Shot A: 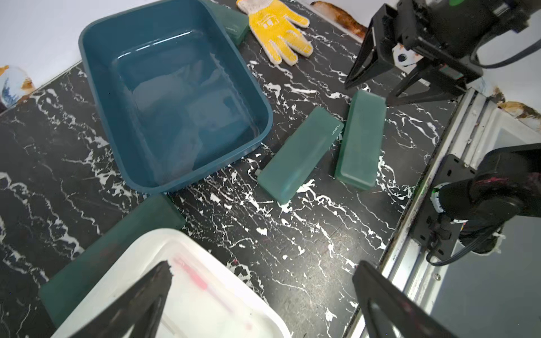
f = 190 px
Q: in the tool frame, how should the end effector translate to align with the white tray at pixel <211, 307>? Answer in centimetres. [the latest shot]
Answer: left 7.7 / down 21.0
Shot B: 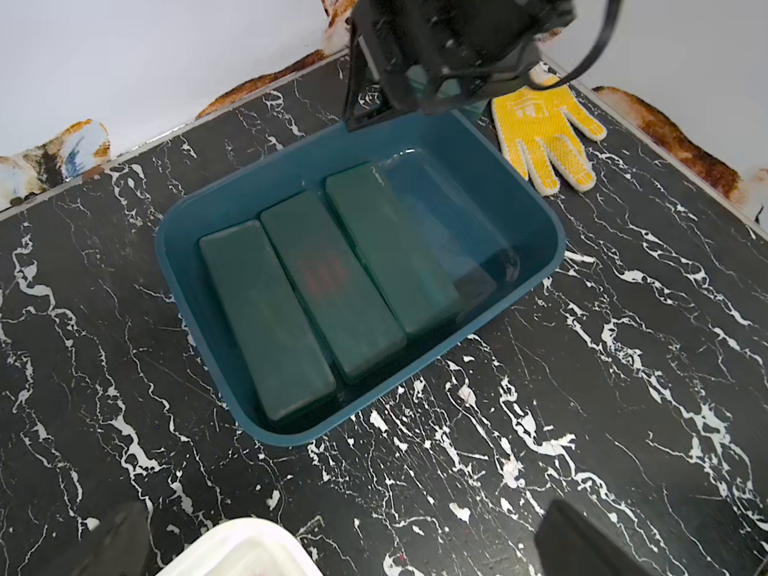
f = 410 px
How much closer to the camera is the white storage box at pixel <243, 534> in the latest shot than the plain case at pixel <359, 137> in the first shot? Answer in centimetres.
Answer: 8.7
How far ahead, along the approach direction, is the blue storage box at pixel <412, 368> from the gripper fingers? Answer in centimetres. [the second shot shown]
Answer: 20.8
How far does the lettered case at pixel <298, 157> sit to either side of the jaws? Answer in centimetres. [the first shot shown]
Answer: right 6.3
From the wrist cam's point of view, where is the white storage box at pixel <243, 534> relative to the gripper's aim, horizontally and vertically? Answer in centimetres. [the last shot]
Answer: left 7.3 / down 18.2
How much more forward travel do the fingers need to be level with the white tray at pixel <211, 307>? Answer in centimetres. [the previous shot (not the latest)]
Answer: 9.5
